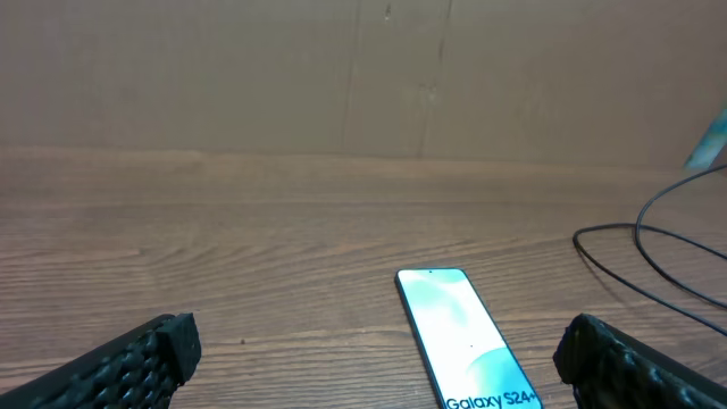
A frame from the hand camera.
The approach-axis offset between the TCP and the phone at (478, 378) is 0.120 m.
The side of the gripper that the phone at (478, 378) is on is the right.
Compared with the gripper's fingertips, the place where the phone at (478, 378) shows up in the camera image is lower.
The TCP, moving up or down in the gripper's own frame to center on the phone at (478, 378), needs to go 0.167 m down.
